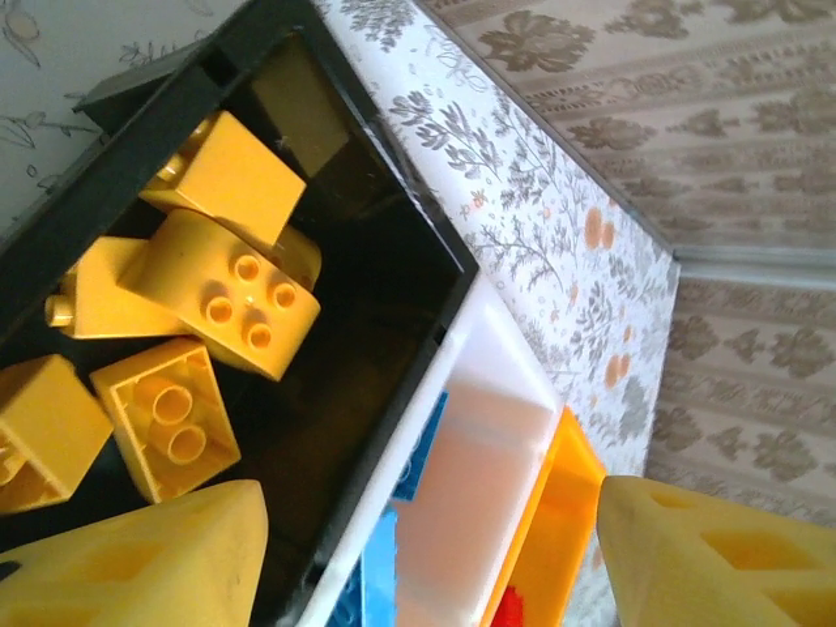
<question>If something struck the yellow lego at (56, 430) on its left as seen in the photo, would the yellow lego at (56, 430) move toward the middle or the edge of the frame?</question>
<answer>The middle</answer>
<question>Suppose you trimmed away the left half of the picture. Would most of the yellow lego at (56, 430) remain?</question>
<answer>No</answer>
